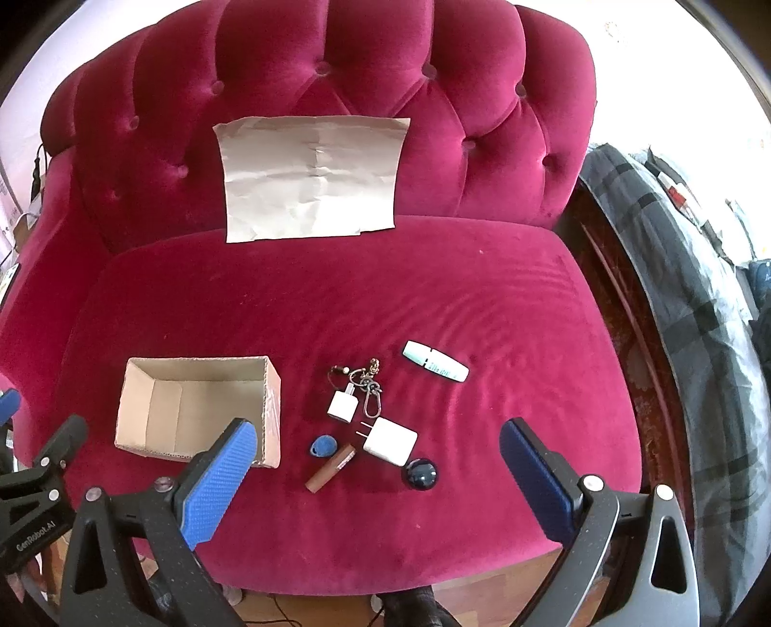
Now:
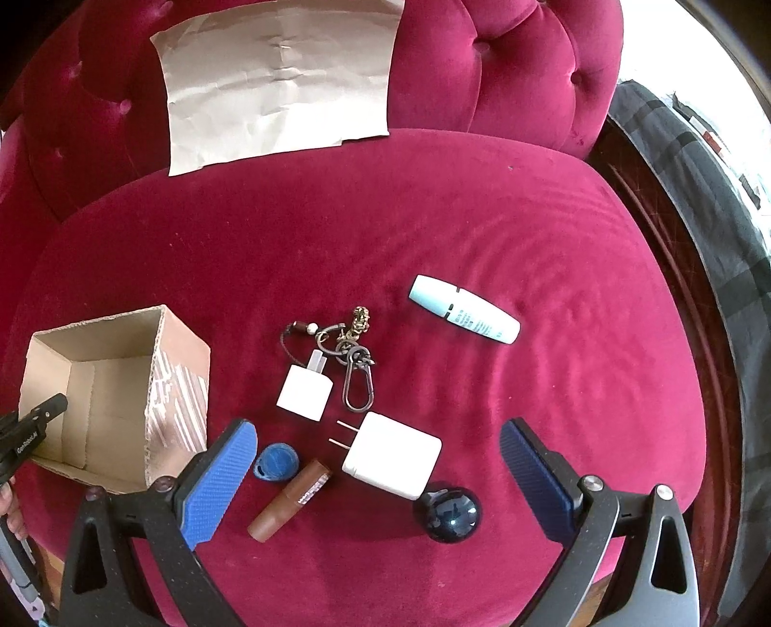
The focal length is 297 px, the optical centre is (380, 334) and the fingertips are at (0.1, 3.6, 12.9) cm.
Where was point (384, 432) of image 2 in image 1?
[386, 427]
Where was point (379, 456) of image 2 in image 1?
[384, 439]
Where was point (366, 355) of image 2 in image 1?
[377, 386]
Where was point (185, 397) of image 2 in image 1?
[274, 408]
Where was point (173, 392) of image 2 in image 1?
[271, 405]
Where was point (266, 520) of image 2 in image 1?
[316, 479]
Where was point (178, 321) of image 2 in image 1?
[272, 363]
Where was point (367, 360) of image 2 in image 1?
[378, 389]
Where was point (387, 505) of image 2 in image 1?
[387, 469]
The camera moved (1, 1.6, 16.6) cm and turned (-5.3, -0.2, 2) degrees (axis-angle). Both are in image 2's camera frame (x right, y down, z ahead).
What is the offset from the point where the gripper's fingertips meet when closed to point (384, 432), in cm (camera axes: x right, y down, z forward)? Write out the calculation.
Match in image 1: (386, 427)
Lens distortion: too large to triangulate
Depth by eye ≈ 17.2 cm
Right of the camera ≈ 0.2 cm
Down from the camera ≈ 5.9 cm
From the fingertips = (right, down, depth) - fingertips = (0.2, 5.9, 17.2) - (0.1, 3.6, 12.9) = (0.1, 2.3, 4.3) cm
Between the fingers? no
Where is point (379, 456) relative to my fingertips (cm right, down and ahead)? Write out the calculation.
Match in image 1: (384, 439)
Lens distortion: small
With the camera's turn undone = (384, 439) rotated by (5.3, 0.2, -2) degrees = (388, 409)
Parallax in y = 409 - 456 = -47 px
Pixels from centre = 409 - 334 = 75 px
Depth = (focal length · move down - pixels from centre · move ahead) / parallax = (297 · 1.6 - 75 · 16.6) / (-47) = (475.2 - 1245) / (-47) = -769.8 / (-47) = 16.4 cm
Right of the camera ≈ 0.0 cm
Down from the camera ≈ 7.1 cm
From the fingertips = (right, down, depth) - fingertips = (0.0, 7.1, 16.4) - (0.1, 3.6, 12.9) = (-0.1, 3.5, 3.5) cm
Between the fingers? no
